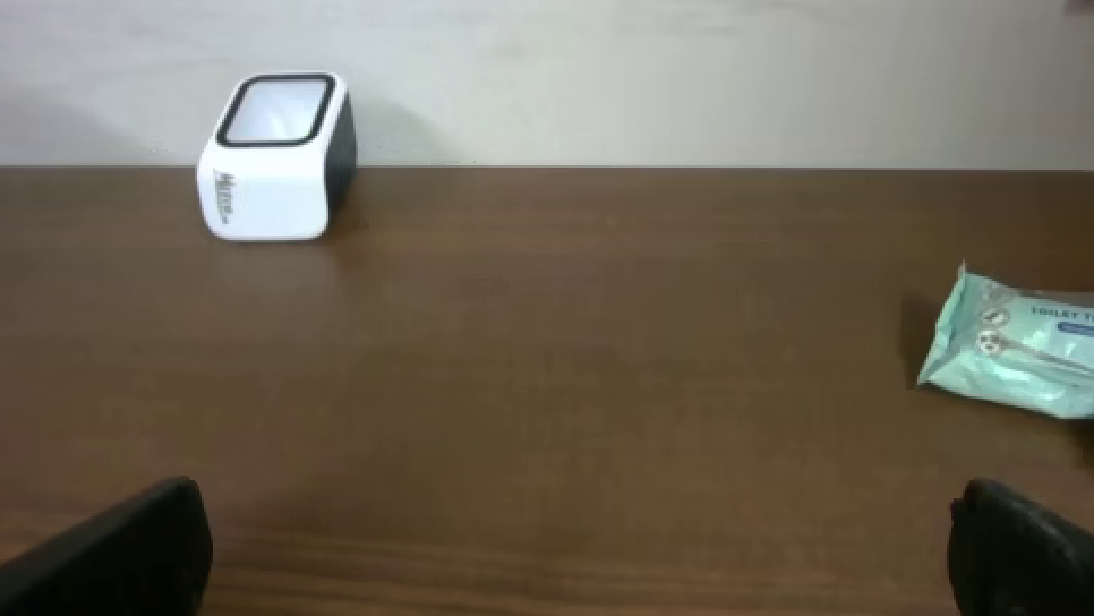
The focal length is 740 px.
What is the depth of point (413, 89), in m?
0.610
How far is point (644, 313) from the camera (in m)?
0.439
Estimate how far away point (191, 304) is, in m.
0.458
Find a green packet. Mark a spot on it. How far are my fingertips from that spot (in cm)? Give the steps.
Where the fingertips would meet: pixel (567, 521), depth: about 9.5 cm
Green packet: pixel (1056, 354), depth: about 34.0 cm
Ahead = object depth - fingertip depth = 34.0 - 9.5 = 24.5 cm
Right of the fingertips: about 22.8 cm
Down from the fingertips: about 1.3 cm
Distance = sqrt(ahead^2 + right^2 + down^2) = sqrt(24.5^2 + 22.8^2 + 1.3^2) = 33.5 cm
